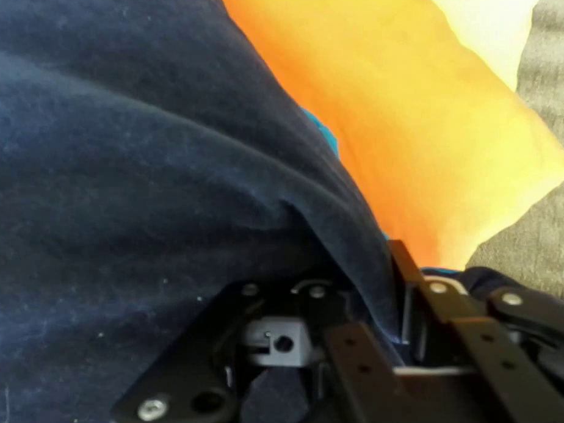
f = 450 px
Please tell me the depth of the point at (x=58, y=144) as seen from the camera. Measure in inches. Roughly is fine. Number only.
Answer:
5
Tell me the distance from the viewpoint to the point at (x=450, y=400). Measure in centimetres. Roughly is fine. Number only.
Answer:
9
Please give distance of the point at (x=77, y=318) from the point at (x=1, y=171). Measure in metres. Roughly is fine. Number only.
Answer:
0.04
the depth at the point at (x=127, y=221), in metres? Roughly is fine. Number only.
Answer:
0.12
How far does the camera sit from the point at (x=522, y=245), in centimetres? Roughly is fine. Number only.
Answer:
57
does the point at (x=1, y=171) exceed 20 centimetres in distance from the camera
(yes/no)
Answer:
no
